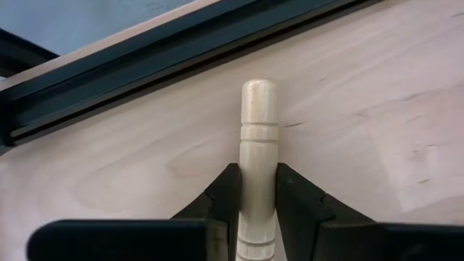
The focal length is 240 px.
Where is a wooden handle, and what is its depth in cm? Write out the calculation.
Position in the image: (259, 127)
Edge pixels: (241, 170), (274, 171)
Size in pixels = √((274 - 241)² + (171 - 170)²) = 33 px
True size ≈ 1.4 cm
Distance from the camera = focal length · true size / size in pixels = 240 · 1.4 / 33 = 10.2 cm
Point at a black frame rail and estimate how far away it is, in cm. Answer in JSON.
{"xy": [235, 26], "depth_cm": 9.9}
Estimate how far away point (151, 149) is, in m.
0.11
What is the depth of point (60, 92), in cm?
10.4
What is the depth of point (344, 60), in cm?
11.0
